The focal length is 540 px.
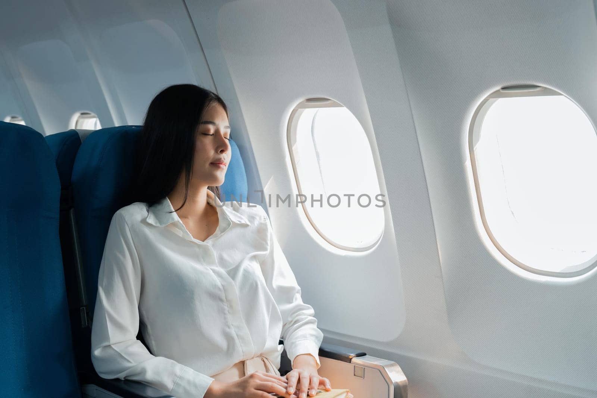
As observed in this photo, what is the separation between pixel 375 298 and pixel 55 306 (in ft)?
5.37

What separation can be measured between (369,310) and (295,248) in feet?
2.06

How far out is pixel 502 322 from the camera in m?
2.50

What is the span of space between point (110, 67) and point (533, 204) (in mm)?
3094

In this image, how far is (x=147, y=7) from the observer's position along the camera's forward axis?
319 centimetres

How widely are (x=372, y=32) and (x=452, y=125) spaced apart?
55 centimetres

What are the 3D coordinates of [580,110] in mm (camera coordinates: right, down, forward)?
(1181, -369, 2246)

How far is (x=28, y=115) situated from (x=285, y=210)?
3.10 m

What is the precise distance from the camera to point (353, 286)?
9.89 feet

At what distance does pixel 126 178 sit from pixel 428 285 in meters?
1.50

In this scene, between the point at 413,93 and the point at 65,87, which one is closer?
the point at 413,93

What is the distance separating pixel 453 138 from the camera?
244 centimetres

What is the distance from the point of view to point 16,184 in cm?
185

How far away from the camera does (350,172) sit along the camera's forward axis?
3.40 m

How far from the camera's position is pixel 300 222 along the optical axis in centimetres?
322

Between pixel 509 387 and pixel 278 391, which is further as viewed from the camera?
pixel 509 387

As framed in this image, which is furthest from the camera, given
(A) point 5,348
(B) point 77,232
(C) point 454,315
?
(C) point 454,315

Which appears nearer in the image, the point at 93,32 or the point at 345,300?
the point at 345,300

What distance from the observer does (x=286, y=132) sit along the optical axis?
312 centimetres

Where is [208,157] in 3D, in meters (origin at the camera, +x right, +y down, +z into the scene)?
(-0.36, -0.17, 2.15)

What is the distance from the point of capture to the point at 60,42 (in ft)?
13.5

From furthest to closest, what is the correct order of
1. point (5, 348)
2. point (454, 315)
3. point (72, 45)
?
point (72, 45) > point (454, 315) > point (5, 348)

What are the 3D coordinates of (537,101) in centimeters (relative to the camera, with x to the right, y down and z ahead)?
(107, -44, 240)
